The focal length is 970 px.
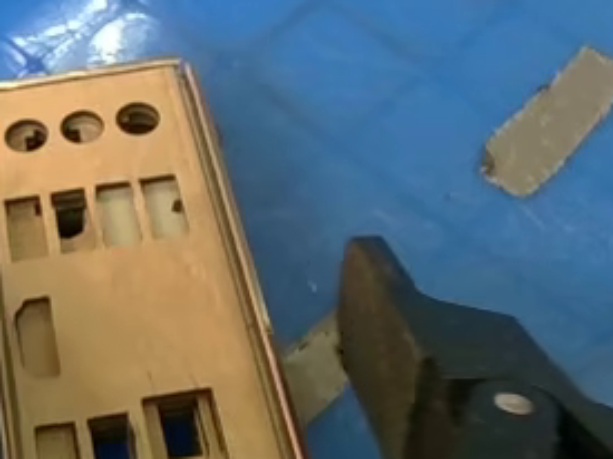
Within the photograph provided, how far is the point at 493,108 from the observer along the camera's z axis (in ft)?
0.769

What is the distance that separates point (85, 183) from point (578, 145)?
110 millimetres

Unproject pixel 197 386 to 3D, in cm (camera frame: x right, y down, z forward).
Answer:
(-1.8, 2.6, 16.2)

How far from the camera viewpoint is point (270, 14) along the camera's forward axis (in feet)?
0.803

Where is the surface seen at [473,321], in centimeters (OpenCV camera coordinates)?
(2.2, 1.3, 14.3)

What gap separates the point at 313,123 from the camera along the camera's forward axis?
22.5 centimetres

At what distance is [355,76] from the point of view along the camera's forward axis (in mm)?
235

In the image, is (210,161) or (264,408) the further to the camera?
(210,161)

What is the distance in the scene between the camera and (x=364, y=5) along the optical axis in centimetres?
25.0

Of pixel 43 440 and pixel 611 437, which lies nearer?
pixel 611 437

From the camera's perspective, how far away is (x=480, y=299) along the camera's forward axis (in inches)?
7.98

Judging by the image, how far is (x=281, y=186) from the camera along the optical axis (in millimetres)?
213

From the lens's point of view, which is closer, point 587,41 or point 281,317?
point 281,317

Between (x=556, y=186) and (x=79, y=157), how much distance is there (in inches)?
4.01

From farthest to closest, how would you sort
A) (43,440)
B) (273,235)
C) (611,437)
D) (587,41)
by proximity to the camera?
(587,41), (273,235), (43,440), (611,437)

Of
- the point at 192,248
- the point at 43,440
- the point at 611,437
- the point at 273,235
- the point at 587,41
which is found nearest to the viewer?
the point at 611,437

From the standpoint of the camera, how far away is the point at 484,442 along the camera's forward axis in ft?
0.375

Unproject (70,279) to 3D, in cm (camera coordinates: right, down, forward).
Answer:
(-4.3, 0.9, 17.2)

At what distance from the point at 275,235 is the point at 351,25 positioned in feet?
0.218

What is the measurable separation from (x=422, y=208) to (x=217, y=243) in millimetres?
53

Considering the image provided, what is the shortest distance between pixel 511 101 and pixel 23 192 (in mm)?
115

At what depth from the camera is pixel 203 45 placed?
236 mm

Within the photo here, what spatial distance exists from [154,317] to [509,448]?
7.4 cm
